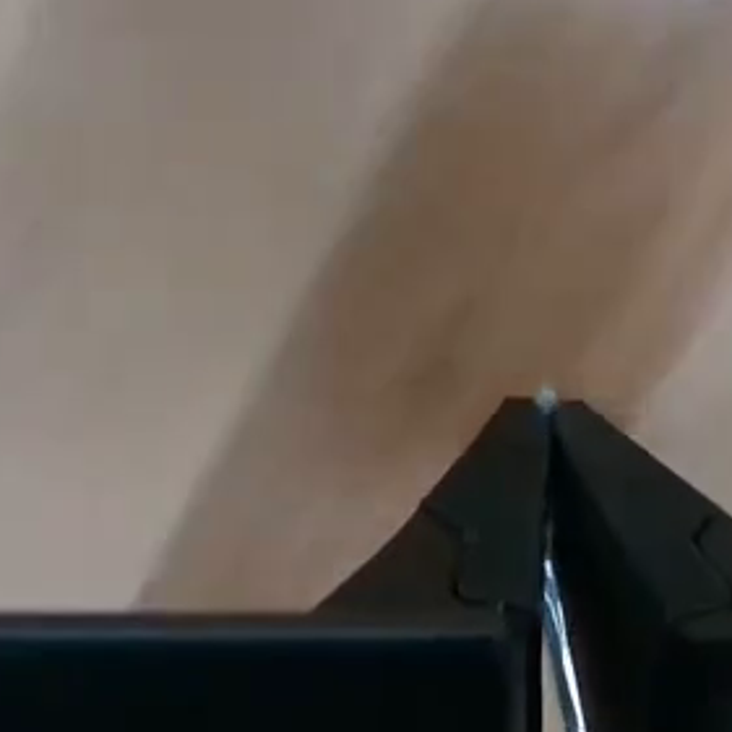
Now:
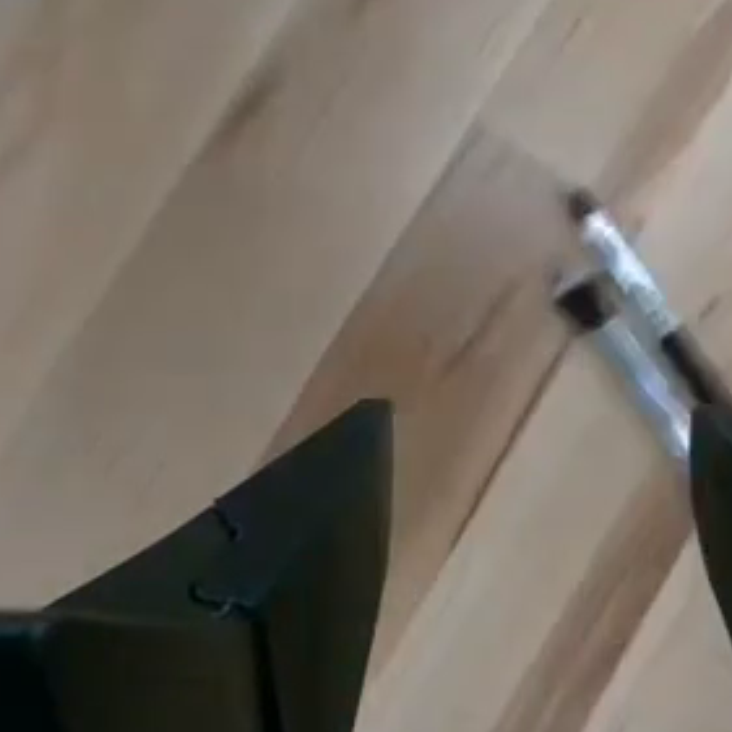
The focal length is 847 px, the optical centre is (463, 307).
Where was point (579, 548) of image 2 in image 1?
out of view
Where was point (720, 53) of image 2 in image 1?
out of view
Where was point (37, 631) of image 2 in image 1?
on the gripper
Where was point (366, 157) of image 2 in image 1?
out of view
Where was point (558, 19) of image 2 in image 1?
out of view
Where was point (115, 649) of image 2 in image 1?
on the gripper
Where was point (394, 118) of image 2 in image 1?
out of view
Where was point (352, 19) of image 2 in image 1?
out of view
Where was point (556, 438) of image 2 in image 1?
out of view
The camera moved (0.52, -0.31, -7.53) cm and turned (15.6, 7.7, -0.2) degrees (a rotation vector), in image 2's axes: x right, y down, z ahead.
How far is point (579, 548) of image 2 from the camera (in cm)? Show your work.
Match in image 1: out of view, so can't triangulate
Depth by eye ~ 17.8 cm
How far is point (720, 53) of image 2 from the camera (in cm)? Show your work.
Match in image 1: out of view, so can't triangulate
Depth by eye ~ 19.0 cm
